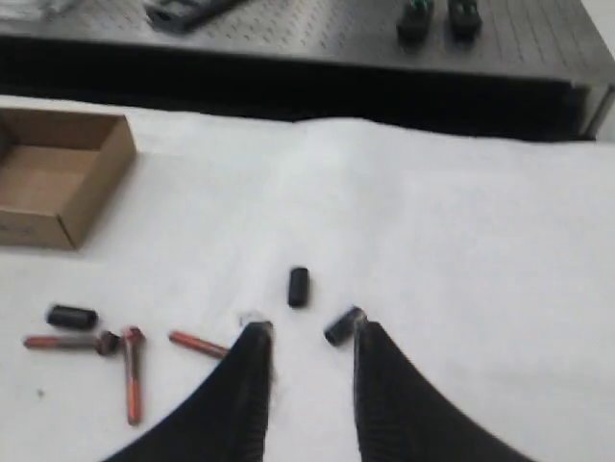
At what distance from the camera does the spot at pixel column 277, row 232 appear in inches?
It's roughly 16 inches from the lens.

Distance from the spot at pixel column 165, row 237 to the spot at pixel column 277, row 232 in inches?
About 4 inches.

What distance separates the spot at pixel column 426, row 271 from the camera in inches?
About 15 inches.

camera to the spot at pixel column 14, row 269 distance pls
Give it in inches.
15 inches.

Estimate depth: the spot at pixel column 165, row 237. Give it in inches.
Depth: 16 inches.

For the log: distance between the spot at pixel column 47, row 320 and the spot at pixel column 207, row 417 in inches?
~13 inches

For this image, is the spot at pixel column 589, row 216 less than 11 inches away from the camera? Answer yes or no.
No.

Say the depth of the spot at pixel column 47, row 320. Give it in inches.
I'd say 14 inches.

